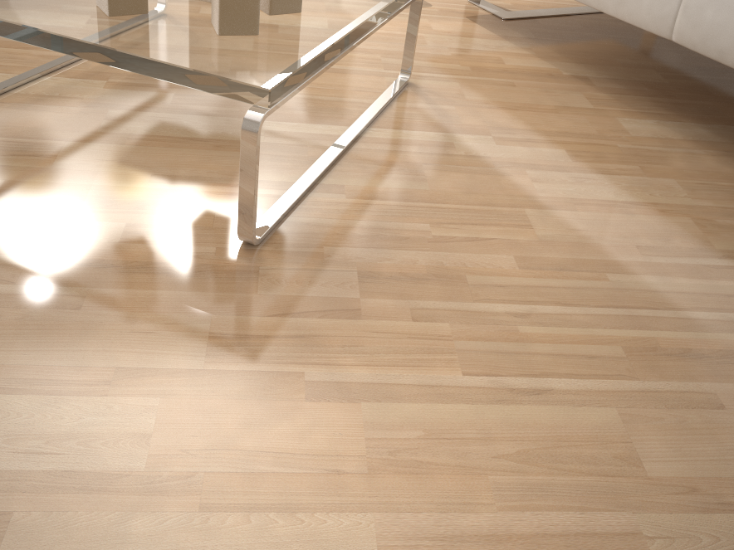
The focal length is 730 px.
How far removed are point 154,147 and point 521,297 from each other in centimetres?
70

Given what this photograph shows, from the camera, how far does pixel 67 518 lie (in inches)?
28.4

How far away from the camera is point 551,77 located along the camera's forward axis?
181 cm

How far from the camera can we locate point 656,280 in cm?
114

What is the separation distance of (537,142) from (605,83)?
469 mm

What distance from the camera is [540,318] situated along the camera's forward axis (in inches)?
40.8

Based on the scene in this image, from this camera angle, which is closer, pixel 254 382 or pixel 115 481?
pixel 115 481

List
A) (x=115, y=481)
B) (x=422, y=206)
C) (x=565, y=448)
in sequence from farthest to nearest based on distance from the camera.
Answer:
(x=422, y=206) → (x=565, y=448) → (x=115, y=481)

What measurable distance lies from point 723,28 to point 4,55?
153 cm

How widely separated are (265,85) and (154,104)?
1.82 feet

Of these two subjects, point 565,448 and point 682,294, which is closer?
point 565,448

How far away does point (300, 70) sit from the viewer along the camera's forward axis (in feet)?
3.39

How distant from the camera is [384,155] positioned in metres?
1.37

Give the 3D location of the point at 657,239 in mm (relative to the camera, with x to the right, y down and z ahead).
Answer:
(492, -61, 1242)

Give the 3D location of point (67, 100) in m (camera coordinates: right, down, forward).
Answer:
(-0.59, -0.34, 1.40)

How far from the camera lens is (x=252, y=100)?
97 centimetres

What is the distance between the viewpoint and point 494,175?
4.45 feet

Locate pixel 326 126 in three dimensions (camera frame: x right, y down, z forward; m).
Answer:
(-0.08, -0.30, 1.44)

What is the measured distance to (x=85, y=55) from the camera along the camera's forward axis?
1.03 meters

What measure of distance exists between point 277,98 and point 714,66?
5.17 feet

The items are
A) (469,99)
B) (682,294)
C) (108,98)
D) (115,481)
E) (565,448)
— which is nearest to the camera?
(115,481)

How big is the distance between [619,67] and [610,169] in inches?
25.6

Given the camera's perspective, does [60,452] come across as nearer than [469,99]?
Yes
